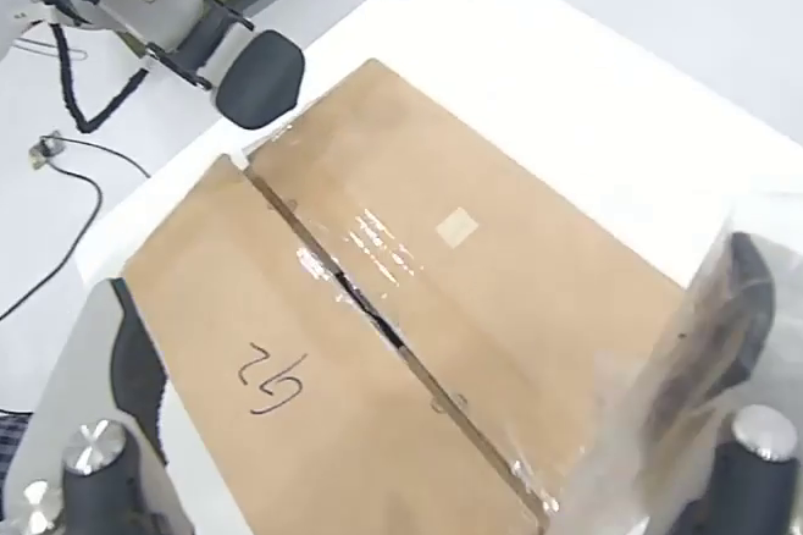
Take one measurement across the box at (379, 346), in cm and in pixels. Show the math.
Real span ≈ 24.1 cm
Endpoints: (247, 519), (518, 166)
Span in the image = √((518 − 247)² + (519 − 166)²) = 445 px
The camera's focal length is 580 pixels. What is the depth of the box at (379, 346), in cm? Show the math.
Distance from the camera = focal length × real span / span in the image = 580 × 24.1 / 445 = 31.4 cm
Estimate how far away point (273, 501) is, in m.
0.299
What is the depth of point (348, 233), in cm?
35.3
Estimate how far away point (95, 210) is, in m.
1.544
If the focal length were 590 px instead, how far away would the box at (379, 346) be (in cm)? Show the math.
Distance from the camera = focal length × real span / span in the image = 590 × 24.1 / 445 = 32.0 cm
